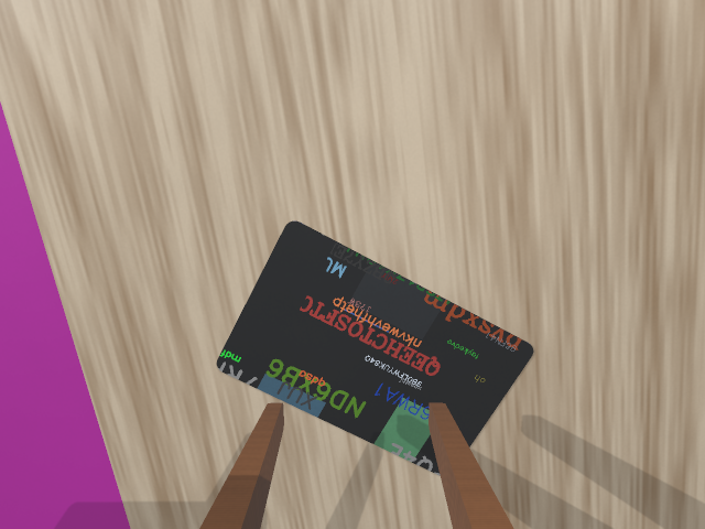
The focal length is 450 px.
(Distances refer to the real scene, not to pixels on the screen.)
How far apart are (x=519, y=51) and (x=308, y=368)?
10.9 centimetres

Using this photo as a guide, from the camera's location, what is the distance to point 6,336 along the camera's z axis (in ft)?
0.47

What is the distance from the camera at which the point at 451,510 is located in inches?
3.38

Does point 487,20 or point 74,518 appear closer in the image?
point 487,20

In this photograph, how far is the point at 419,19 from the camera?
4.72 inches

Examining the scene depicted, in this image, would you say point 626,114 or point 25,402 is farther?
point 25,402

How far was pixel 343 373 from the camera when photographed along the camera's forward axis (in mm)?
143

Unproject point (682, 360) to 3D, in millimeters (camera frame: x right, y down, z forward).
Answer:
(104, 30, 143)

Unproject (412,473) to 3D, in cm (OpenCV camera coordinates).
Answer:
(2.0, 7.0, 15.3)

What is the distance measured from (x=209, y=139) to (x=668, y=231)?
135 millimetres

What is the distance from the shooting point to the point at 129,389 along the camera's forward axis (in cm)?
14.6

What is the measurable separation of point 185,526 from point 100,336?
0.07 metres

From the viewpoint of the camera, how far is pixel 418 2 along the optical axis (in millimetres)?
119

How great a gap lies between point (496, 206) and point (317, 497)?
4.44 inches

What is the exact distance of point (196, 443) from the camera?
0.493 ft

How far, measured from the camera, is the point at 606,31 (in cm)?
12.0

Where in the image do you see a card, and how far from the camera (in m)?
[368, 347], 0.141 m
